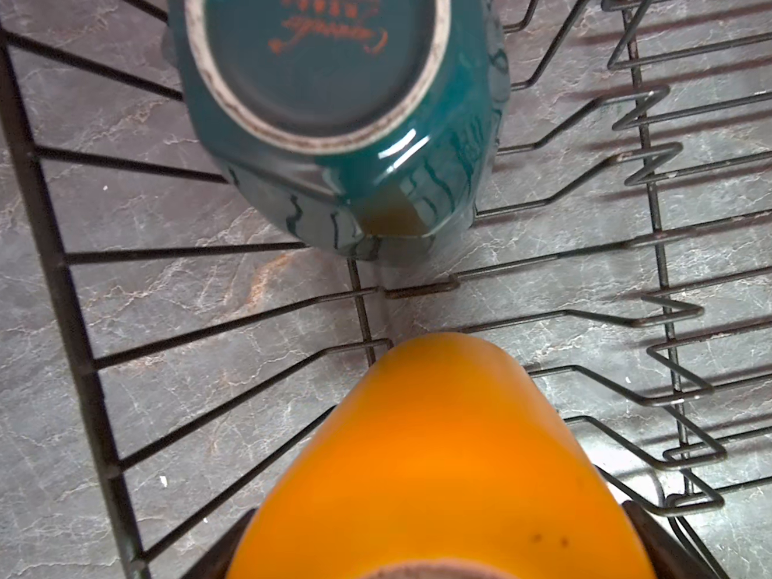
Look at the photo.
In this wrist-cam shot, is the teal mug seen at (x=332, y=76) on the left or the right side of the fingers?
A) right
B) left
B)
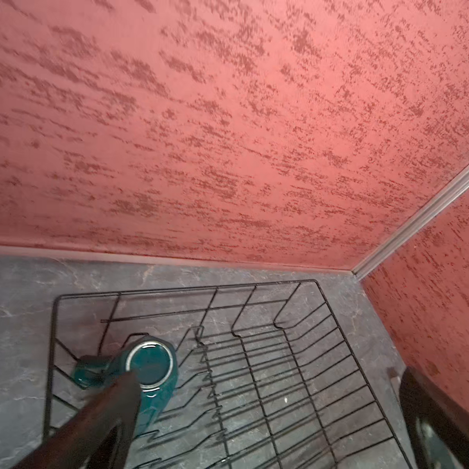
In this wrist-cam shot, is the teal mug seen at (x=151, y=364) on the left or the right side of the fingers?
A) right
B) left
B)
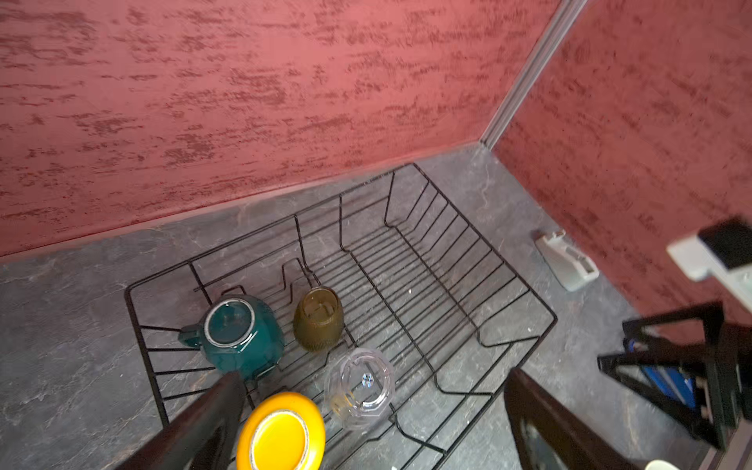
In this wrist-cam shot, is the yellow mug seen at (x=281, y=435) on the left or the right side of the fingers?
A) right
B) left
B)
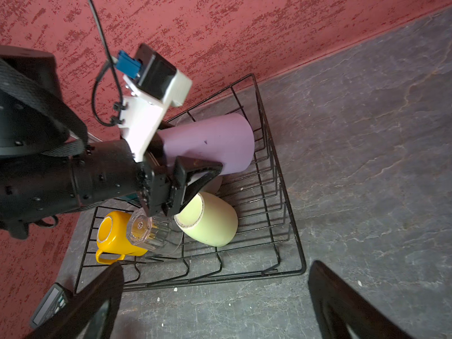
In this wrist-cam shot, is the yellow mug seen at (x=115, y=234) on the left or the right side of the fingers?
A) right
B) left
B)
